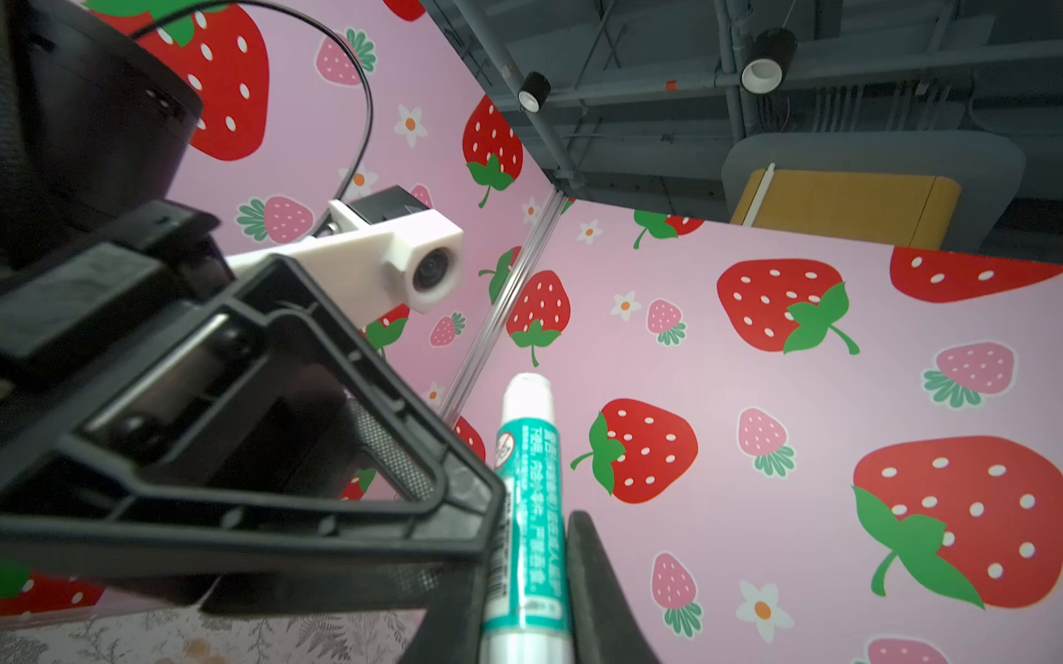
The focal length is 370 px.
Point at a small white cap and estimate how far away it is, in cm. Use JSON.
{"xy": [529, 395], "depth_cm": 11.7}
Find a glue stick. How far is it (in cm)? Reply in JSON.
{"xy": [526, 612], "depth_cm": 6.6}
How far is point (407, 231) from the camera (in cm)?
14.6
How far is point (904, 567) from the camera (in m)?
0.421
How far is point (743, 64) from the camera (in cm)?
152.6
